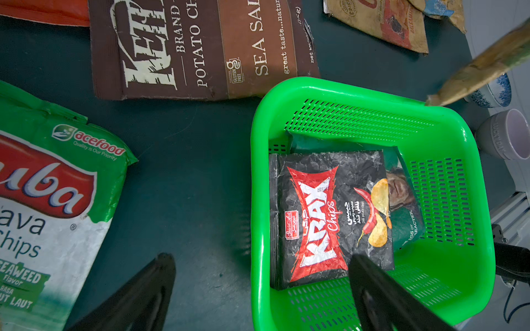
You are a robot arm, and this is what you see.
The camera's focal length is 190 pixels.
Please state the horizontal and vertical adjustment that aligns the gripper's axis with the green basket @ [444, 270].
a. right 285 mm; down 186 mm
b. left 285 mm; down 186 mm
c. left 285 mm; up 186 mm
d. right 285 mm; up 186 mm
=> a
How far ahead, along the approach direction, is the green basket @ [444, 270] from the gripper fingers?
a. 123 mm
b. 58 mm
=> a
